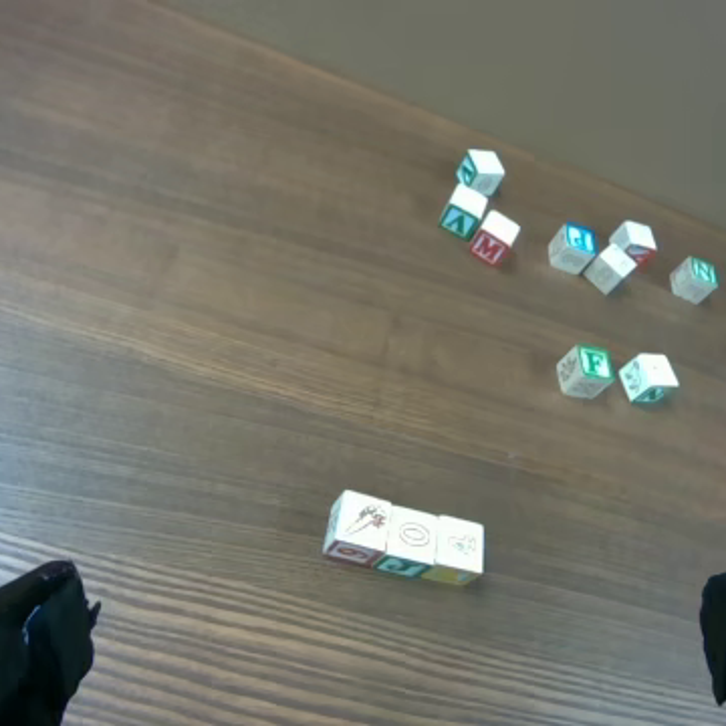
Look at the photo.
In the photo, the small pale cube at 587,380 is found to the right of the gripper.
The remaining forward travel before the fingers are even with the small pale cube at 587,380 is 37.4 centimeters.
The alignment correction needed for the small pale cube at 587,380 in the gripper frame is 13.8 centimeters right and 15.9 centimeters down.
